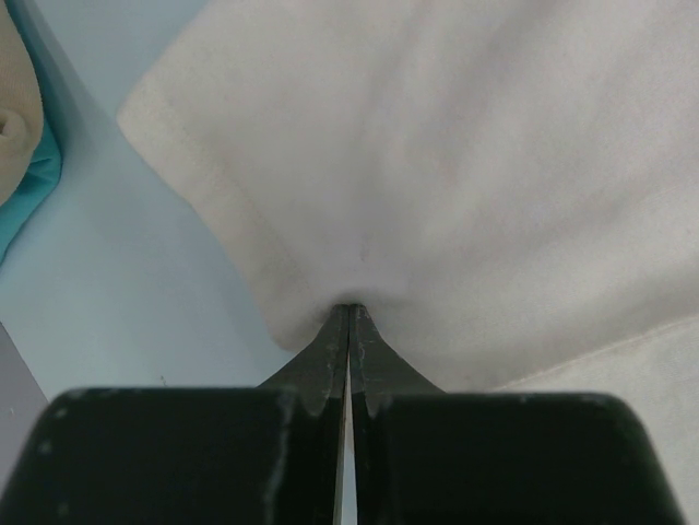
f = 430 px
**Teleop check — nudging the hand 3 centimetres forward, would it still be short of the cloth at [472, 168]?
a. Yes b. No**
b

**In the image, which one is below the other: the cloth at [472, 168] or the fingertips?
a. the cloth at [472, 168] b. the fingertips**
b

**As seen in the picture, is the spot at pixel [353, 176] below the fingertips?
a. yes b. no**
b

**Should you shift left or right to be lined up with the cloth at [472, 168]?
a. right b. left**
a

